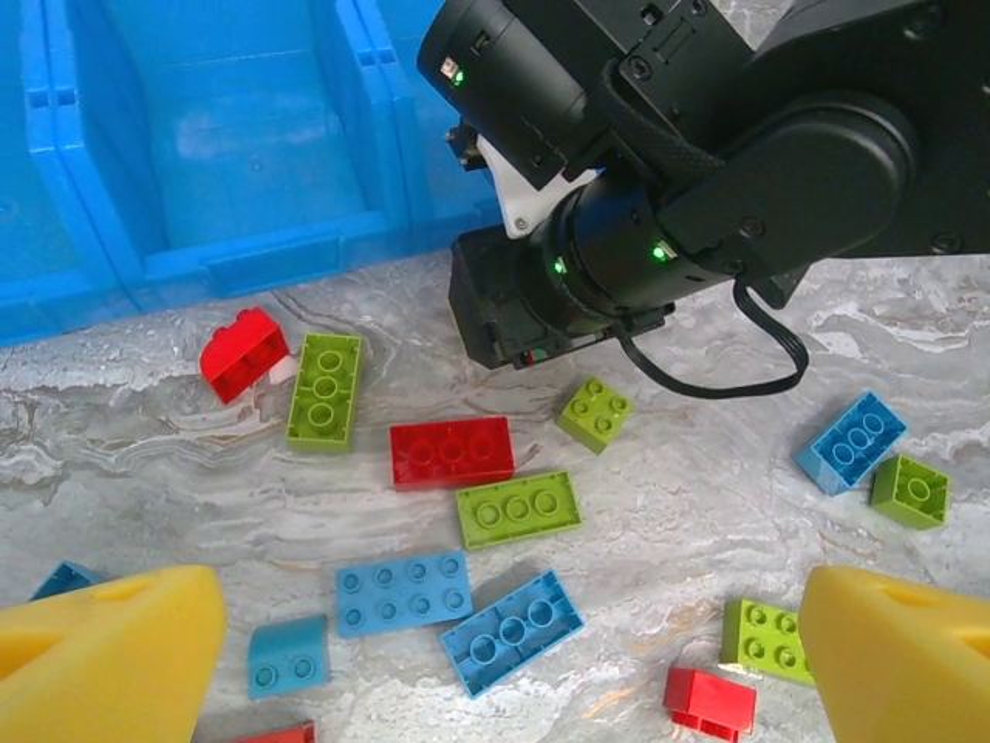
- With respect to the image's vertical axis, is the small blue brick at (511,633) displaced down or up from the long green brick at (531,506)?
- down
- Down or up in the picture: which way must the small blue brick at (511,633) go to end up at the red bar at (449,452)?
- up
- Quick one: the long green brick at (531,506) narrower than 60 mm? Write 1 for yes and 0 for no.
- 1
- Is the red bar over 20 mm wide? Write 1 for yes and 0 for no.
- 1
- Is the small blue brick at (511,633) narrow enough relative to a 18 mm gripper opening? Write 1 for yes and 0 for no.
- 0
